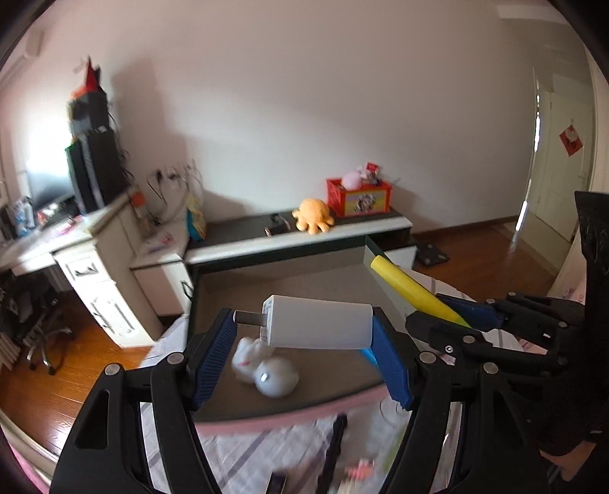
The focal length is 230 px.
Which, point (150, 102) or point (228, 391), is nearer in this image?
point (228, 391)

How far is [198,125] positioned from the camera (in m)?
1.017

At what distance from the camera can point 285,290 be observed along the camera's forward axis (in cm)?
36.3

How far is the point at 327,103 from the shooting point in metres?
1.110

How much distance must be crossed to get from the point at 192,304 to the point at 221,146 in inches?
42.38

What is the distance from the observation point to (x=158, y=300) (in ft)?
3.499

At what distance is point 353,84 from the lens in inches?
42.16

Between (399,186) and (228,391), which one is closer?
(228,391)

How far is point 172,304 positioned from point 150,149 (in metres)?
0.852

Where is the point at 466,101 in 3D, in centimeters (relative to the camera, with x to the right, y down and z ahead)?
(132.0, -117.6, 120.5)

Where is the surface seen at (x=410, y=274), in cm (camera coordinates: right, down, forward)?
(19.5, 4.3, 37.4)

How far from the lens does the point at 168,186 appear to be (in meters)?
1.119

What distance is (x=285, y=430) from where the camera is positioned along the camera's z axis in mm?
188

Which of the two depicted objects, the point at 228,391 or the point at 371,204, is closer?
the point at 228,391

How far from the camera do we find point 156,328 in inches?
42.27

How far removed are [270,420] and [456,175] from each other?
206.2cm

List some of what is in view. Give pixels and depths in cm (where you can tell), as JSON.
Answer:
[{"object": "white USB charger plug", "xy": [318, 322], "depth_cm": 9.6}, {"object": "white desk", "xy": [88, 258]}, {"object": "open pink box", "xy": [289, 418], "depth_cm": 17.0}, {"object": "highlighter", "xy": [411, 291], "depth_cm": 13.5}, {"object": "low black-and-white cabinet", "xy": [305, 239]}]

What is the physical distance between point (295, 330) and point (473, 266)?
1935mm
